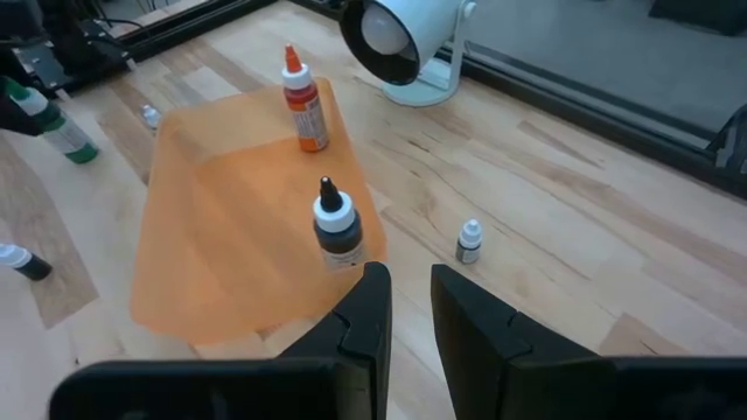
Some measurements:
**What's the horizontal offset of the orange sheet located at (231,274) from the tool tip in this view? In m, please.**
0.145 left

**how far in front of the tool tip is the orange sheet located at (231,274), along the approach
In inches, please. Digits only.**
8.4

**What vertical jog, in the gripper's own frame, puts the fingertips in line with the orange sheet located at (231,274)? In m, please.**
0.121 down

